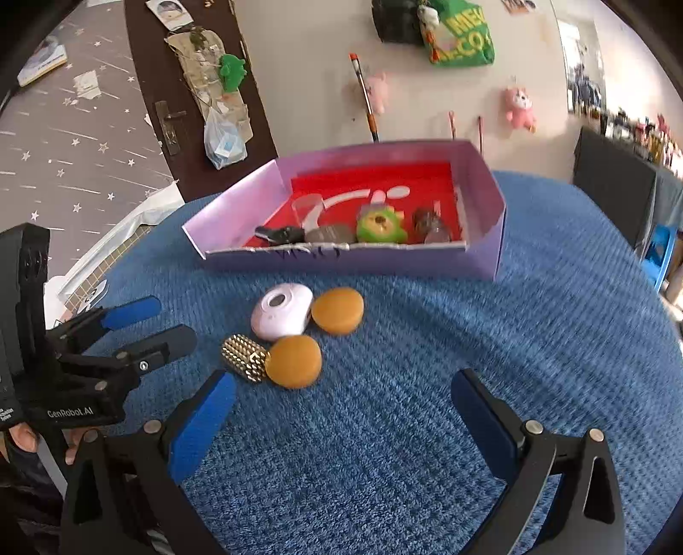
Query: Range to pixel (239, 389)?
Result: 170 mm
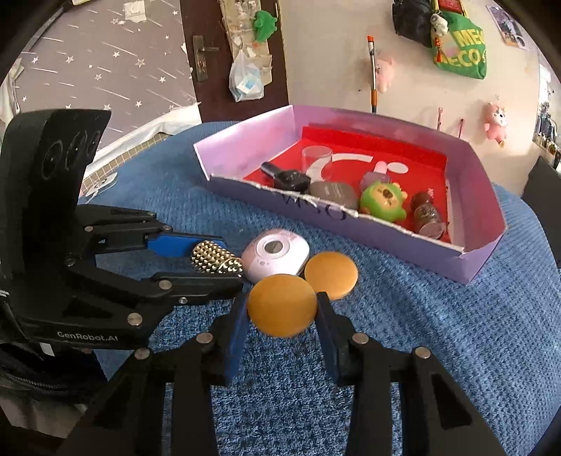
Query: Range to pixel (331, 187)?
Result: 212 mm
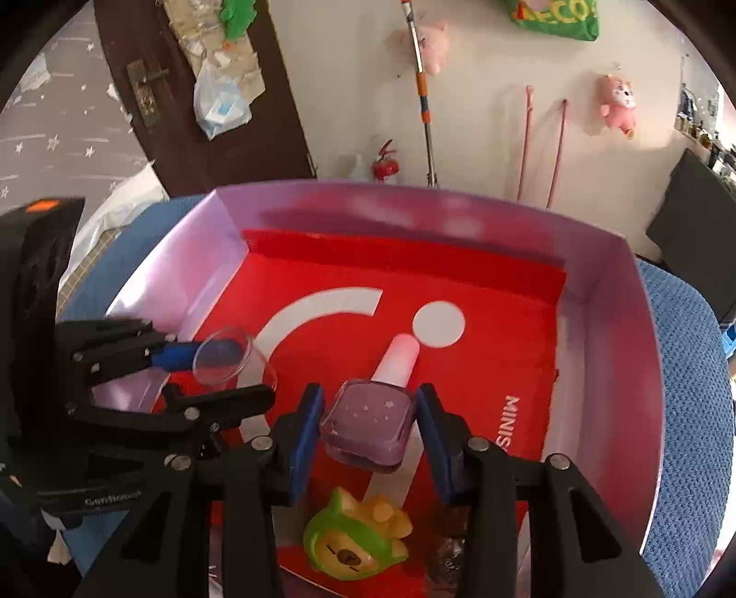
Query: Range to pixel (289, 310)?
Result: 201 mm
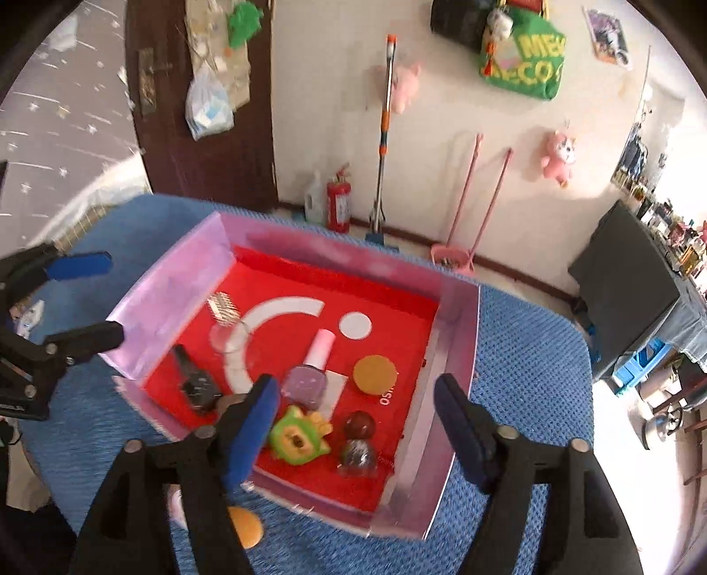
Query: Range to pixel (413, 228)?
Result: 1472 mm
